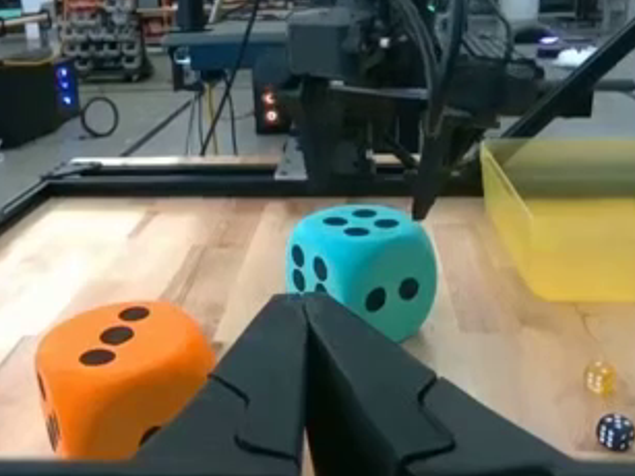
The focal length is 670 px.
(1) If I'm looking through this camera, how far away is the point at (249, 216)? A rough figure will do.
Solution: Around 0.72 m
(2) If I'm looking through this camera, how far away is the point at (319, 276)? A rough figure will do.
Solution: Around 0.46 m
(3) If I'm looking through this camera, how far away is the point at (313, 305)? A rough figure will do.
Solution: Around 0.10 m
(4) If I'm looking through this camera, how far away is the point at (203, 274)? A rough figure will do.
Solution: Around 0.59 m
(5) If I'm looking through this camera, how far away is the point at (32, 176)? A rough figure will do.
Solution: Around 3.94 m
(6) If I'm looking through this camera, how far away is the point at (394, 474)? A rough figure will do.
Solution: Around 0.07 m
